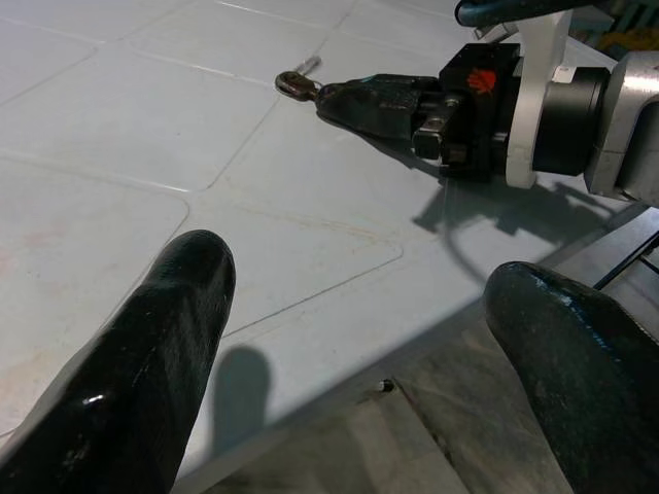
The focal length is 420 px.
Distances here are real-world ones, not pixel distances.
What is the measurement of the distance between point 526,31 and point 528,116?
0.105ft

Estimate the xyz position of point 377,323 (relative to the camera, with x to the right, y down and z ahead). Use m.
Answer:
(0.016, 0.028, 0.154)

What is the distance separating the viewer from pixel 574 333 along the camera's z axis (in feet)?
0.23

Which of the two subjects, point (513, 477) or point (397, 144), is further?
point (513, 477)

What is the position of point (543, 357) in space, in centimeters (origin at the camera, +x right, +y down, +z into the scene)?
(4.0, 2.1, 8.0)

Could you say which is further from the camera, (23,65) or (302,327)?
(23,65)

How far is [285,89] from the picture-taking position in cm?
24.5

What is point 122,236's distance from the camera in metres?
0.16

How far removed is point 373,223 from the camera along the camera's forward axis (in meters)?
0.19

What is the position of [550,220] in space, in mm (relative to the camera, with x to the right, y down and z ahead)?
(110, -13, 211)

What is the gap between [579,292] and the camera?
0.252ft

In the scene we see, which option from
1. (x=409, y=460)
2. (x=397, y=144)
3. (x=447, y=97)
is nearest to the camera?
(x=447, y=97)

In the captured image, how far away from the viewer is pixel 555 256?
0.658ft

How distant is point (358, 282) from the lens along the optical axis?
0.17 metres

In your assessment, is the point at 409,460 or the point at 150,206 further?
the point at 409,460

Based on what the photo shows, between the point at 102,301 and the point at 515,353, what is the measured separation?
127mm

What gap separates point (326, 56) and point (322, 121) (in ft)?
0.28

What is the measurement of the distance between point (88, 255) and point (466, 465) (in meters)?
0.89

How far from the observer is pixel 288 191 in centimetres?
19.0

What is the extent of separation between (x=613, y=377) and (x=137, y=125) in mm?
211

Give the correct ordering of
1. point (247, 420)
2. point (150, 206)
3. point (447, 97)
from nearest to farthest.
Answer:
point (247, 420), point (150, 206), point (447, 97)

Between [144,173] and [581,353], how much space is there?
0.17 m

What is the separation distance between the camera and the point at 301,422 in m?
0.13
